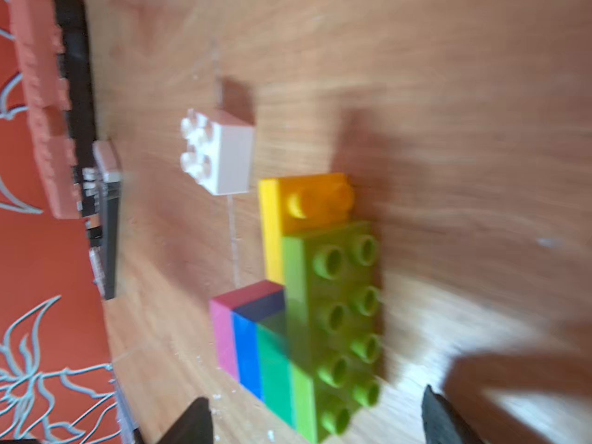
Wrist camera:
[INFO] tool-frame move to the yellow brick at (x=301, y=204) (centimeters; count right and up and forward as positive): (-0.6, +5.2, +2.9)
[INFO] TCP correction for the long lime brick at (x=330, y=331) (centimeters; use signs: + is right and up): (+0.3, +1.9)
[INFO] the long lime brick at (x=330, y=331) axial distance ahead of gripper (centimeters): 1.2
